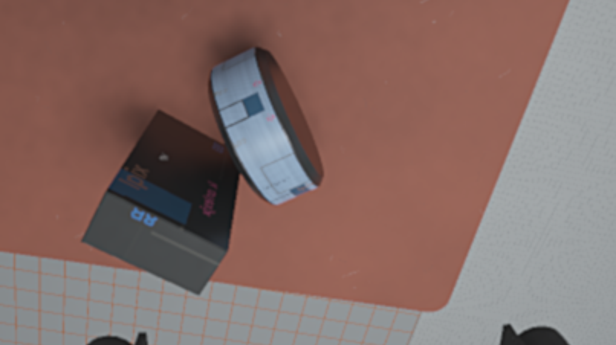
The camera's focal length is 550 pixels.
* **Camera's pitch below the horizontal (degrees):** 66
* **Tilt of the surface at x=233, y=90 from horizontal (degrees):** 52
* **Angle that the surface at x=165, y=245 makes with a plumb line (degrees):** 90
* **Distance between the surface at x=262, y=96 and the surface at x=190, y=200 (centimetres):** 6
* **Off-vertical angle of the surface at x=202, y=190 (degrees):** 0
